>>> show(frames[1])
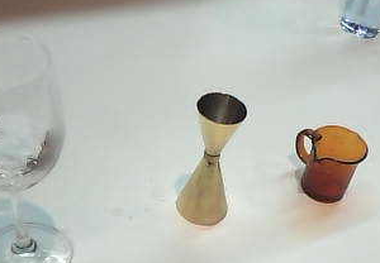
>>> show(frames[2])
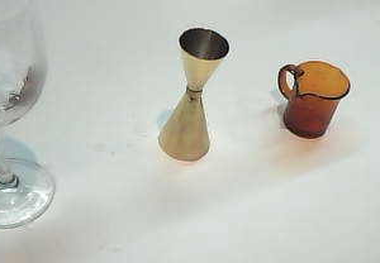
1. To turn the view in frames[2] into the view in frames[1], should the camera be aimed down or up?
up
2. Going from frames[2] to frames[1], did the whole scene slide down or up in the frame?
down
